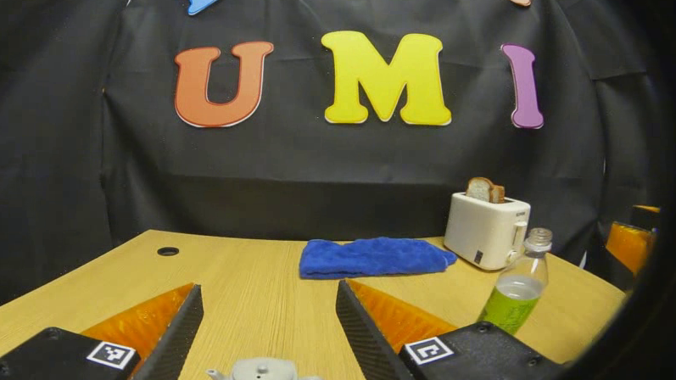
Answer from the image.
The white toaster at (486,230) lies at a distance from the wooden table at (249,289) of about 47.3cm.
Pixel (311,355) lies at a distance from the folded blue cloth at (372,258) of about 29.8cm.
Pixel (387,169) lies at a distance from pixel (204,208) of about 49.3cm.
